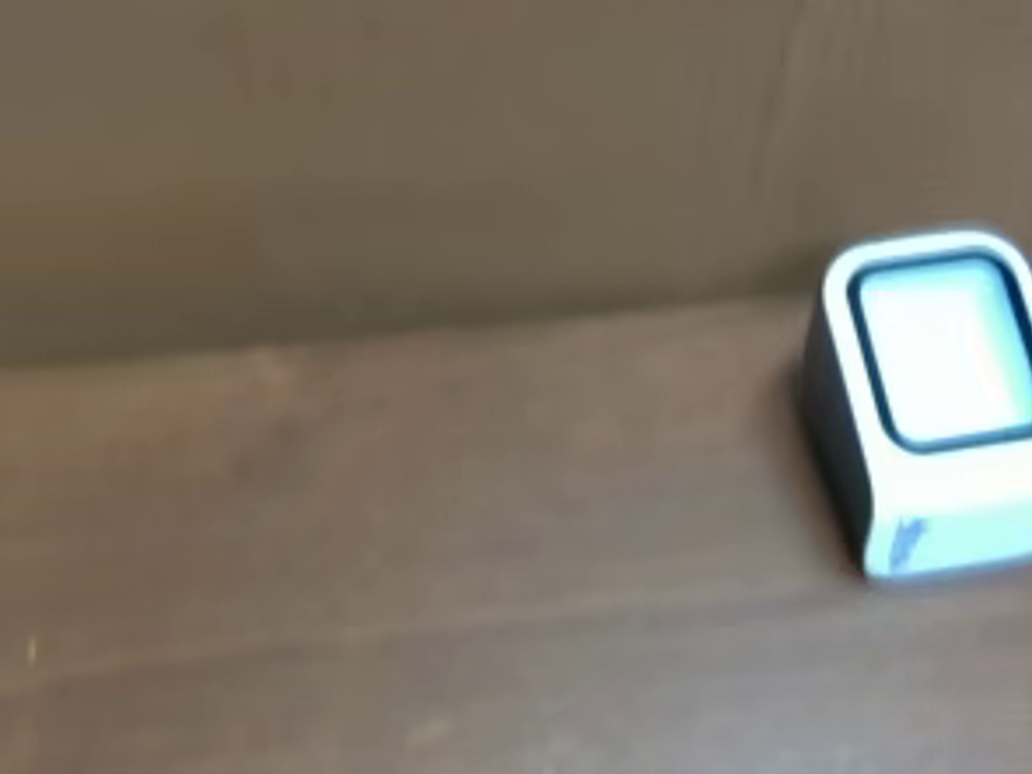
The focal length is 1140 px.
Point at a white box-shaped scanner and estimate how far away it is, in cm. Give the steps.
Location: (939, 394)
Endpoints: (888, 240), (985, 565)
Apparent span = sqrt((985 - 888)**2 + (565 - 240)**2) = 339 px
Physical span ~ 14.3 cm
Distance from the camera = focal length * physical span / apparent span = 1140 * 14.3 / 339 = 48.1 cm
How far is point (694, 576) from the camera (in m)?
0.499
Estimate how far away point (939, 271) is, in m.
0.477
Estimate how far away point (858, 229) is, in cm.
56.4
